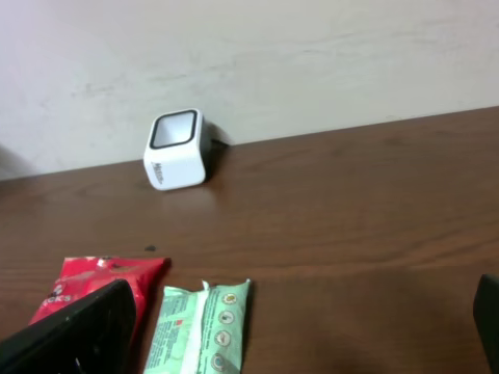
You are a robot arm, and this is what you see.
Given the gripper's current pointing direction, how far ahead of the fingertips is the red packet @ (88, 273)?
20.1 cm
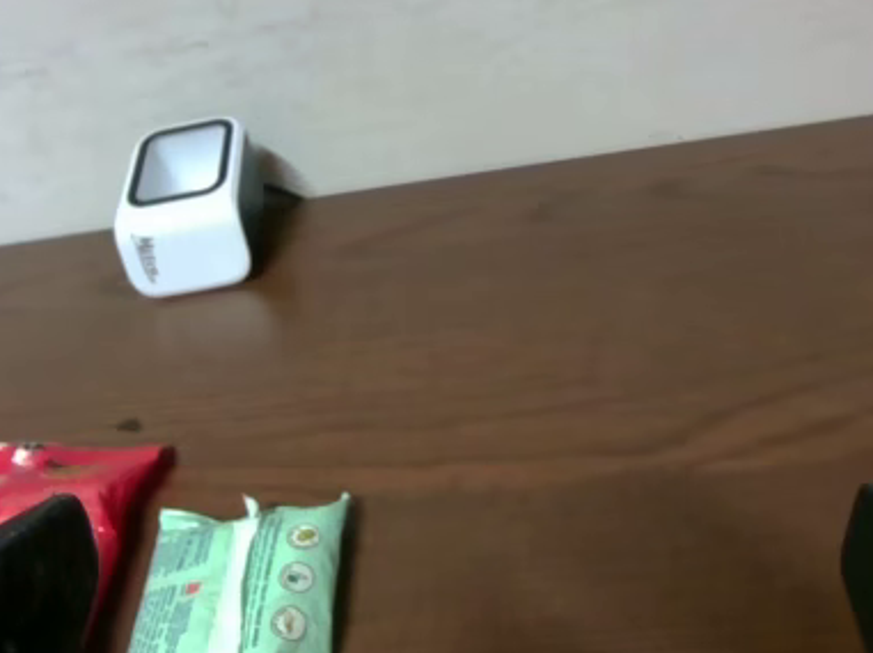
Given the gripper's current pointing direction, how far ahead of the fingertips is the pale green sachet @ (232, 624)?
11.0 cm
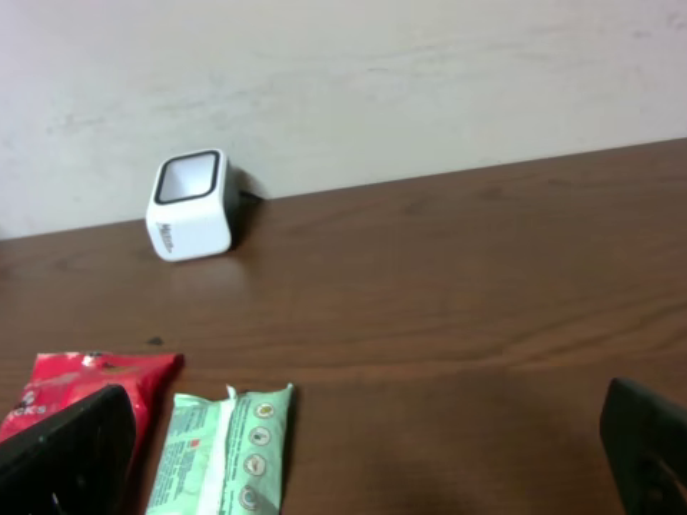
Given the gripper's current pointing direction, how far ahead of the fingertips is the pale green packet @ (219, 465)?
11.0 cm
